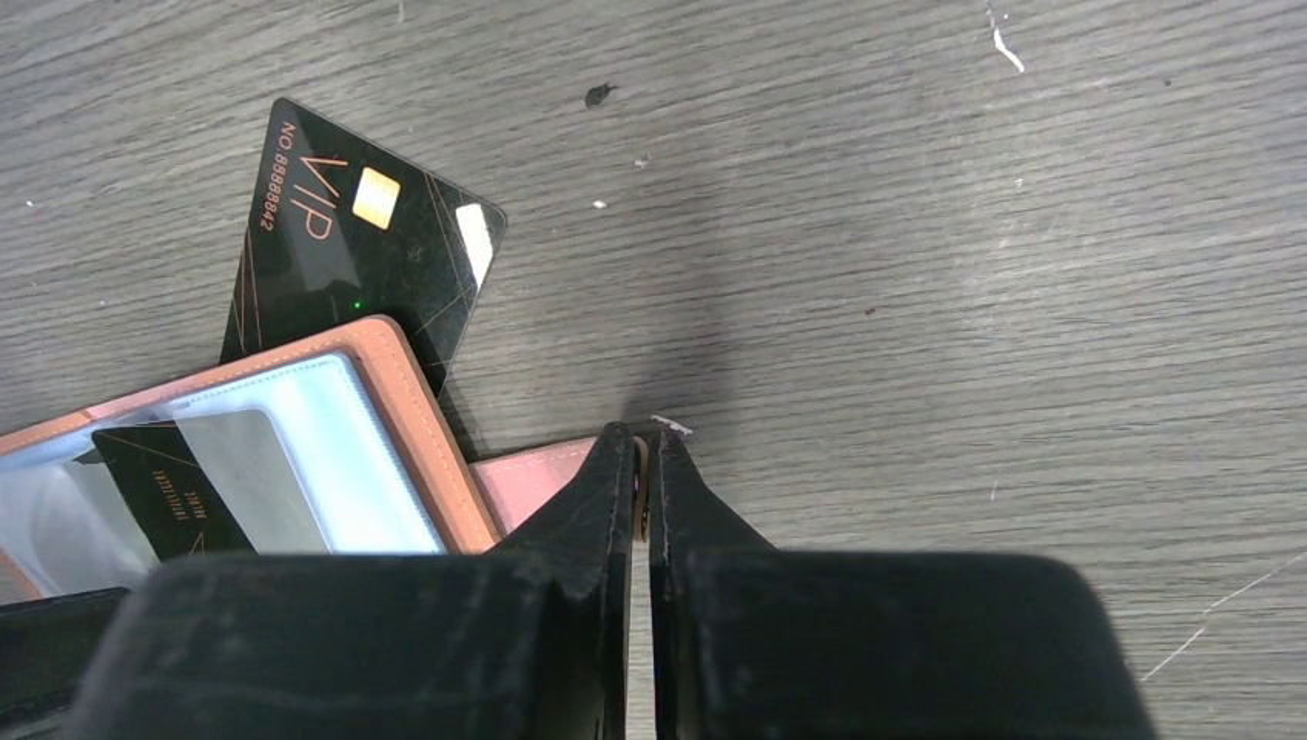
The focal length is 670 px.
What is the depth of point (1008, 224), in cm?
12.4
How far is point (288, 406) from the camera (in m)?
0.16
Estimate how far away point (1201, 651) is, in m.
0.15
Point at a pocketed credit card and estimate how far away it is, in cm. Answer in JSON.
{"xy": [373, 238], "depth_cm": 14.5}
